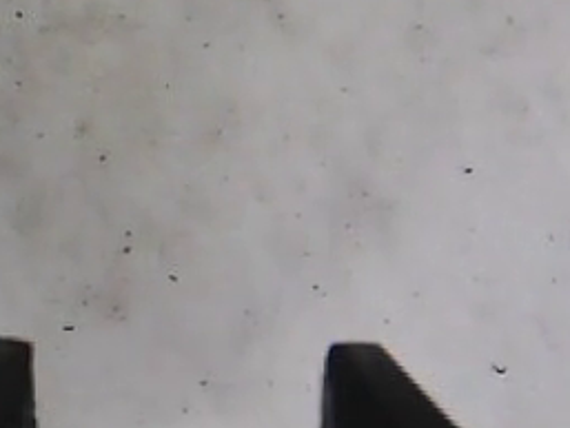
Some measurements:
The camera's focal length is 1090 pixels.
(1) From this vantage point, how far off is the spot at <200, 149>? Use centimeters.
Solution: ~23.1 cm
(2) What's the distance to the spot at <486, 249> from the camera position? Use centimeters.
Solution: ~25.8 cm
(3) Please report the distance between the lens and the spot at <453, 158>. Use centimeters.
Solution: ~25.4 cm
(4) Is the spot at <249, 251> less than 50 cm from the camera?
Solution: yes
